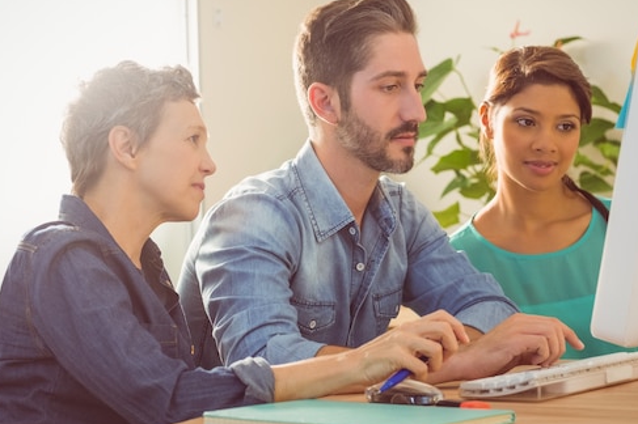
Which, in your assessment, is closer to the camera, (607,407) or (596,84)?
(607,407)

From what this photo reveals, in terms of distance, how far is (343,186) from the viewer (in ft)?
6.99

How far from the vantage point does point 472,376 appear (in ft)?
5.56

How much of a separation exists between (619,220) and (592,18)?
2.98 m

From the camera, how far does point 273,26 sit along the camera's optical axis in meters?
4.32

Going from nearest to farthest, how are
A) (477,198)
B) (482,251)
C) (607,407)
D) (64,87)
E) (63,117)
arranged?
(607,407) < (63,117) < (482,251) < (64,87) < (477,198)

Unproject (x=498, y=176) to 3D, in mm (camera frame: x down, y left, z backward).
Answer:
(-87, -433, -2722)

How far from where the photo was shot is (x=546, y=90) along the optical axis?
8.47ft

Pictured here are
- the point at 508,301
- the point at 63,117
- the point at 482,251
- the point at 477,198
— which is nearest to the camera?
the point at 63,117

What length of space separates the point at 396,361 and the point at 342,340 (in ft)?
2.19

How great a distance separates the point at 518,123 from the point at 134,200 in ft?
3.81

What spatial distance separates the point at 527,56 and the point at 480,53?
169cm

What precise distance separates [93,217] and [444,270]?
82cm

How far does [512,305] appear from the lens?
2106mm

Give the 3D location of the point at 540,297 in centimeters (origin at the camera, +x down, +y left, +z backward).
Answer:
(20, -50, -257)

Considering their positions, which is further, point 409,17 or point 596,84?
point 596,84

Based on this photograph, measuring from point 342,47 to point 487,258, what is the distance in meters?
0.70

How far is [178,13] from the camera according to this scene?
3.91 meters

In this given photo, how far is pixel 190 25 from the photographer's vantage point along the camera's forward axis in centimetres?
393

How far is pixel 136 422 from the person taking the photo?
55.8 inches

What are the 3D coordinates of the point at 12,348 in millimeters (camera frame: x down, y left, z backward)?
(177, 398, -1474)

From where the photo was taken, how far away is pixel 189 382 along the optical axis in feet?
4.64

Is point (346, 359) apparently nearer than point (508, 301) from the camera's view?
Yes
